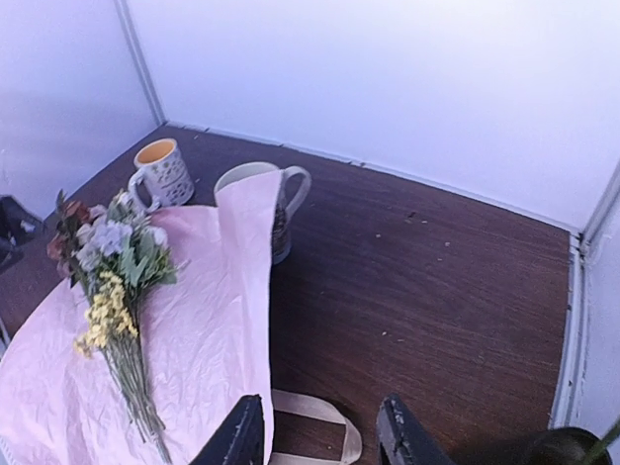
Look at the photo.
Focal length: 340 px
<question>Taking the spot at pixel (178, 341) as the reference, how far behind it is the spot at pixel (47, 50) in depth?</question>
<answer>around 16.0 cm</answer>
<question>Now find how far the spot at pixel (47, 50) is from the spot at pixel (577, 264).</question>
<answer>around 125.0 cm</answer>
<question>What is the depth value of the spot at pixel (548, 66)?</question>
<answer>around 36.5 cm</answer>
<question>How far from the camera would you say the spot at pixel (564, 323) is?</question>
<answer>around 37.0 cm</answer>
